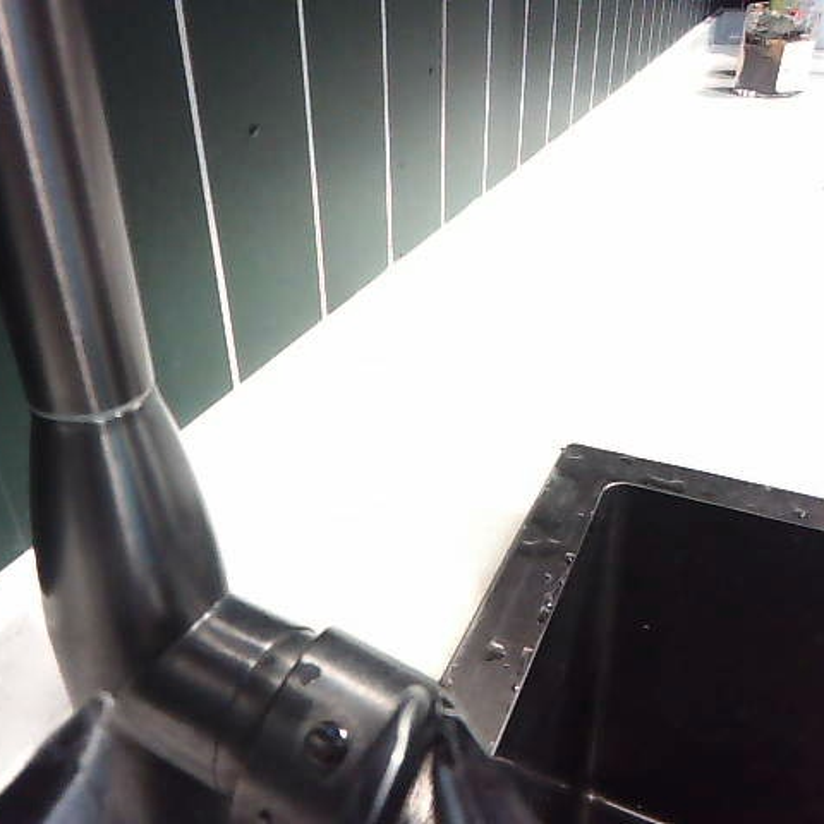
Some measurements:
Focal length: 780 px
Looking at the image, is the faucet situated on the gripper's left or right? left
how far till the fingertips are even with the faucet
(in cm) A rough figure will do. approximately 5 cm
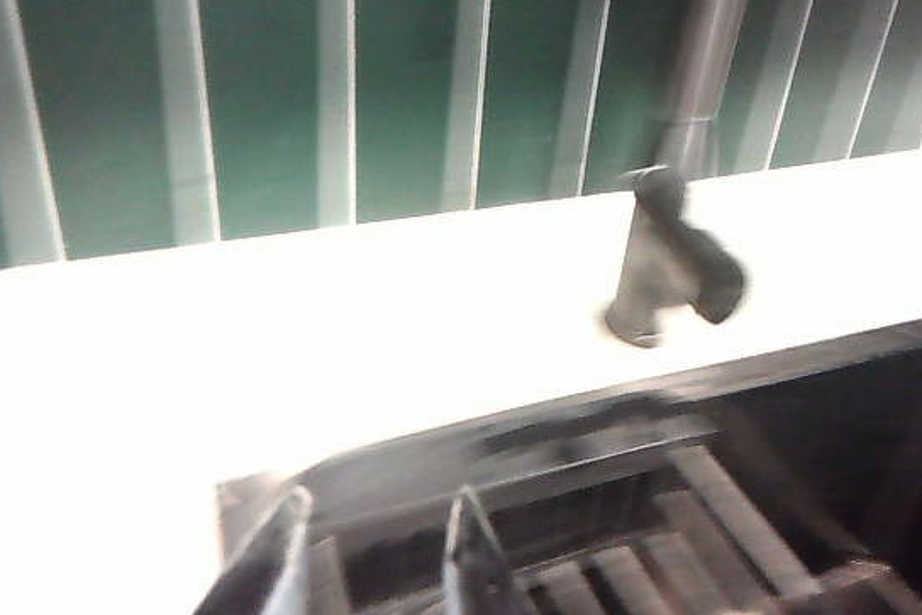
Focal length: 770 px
Looking at the image, is the faucet at (673, 263) situated on the gripper's left or right? right
how far till the fingertips are even with the faucet at (673, 263)
(in cm) A rough figure will do. approximately 28 cm
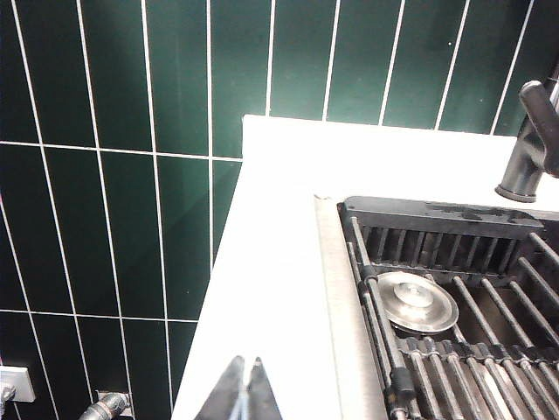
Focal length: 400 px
Looking at the image, is the round steel stopper lid situated on the gripper's left or right? right
how far till the fingertips are even with the round steel stopper lid
(in cm) A rough figure will do. approximately 22 cm
